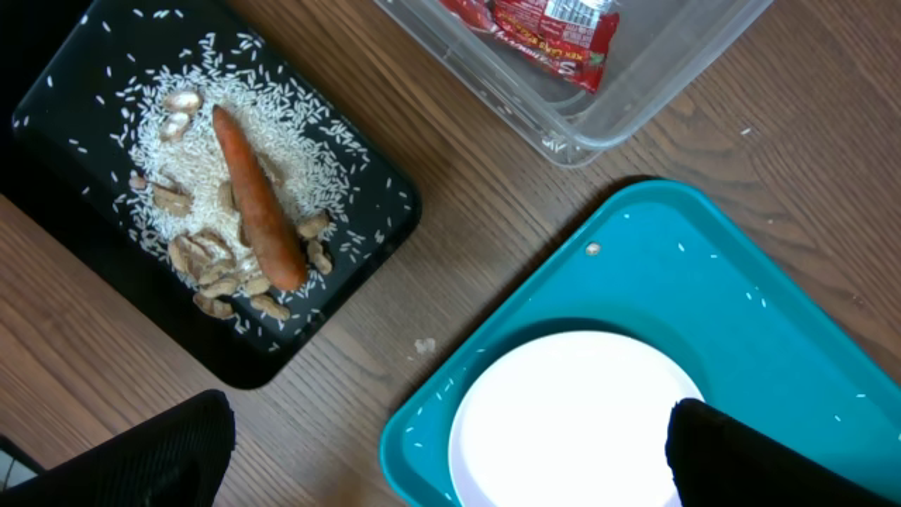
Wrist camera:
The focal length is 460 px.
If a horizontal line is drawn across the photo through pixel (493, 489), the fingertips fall above it.
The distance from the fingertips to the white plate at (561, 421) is 26.6 cm.
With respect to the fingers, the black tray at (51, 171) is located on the left.
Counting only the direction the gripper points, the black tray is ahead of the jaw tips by 24.4 cm.
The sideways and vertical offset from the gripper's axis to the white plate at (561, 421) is 7.9 cm to the right and 18.4 cm down.
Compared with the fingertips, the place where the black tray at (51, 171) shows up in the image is higher.
